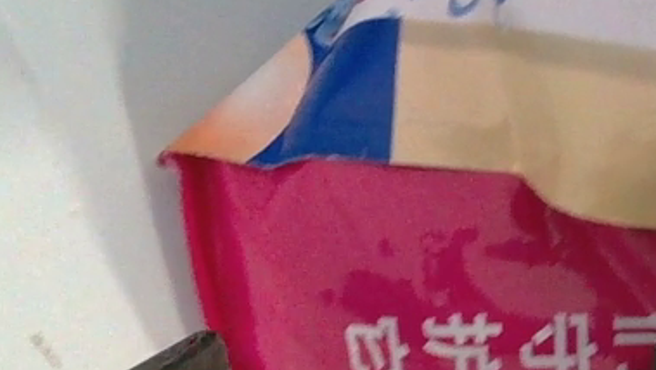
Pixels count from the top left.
Prompt: What depth would a depth sensor at the camera report for the point at column 42, row 70?
Response: 7 inches

Prompt: Work out how far the point at column 128, row 80 is from the camera's viewpoint.
Response: 7 inches

Prompt: Please tell me the depth of the point at column 293, row 358 as seen from the camera.
Response: 7 inches

Prompt: From the camera's point of view, is the point at column 442, row 265 more than 4 inches away? Return a boolean.
Response: true

Prompt: Find the depth of the point at column 452, row 16.
Response: 6 inches

